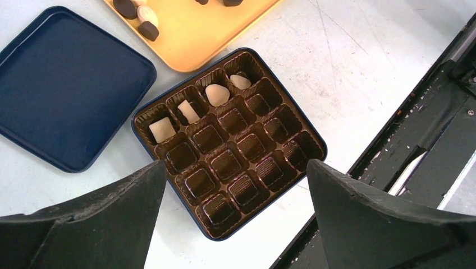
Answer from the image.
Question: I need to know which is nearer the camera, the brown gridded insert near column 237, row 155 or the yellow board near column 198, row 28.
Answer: brown gridded insert

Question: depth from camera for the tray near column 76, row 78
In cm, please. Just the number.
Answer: 33.7

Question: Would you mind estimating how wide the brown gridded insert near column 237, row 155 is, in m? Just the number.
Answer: 0.182

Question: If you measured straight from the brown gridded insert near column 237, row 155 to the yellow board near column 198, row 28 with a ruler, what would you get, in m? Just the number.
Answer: 0.208

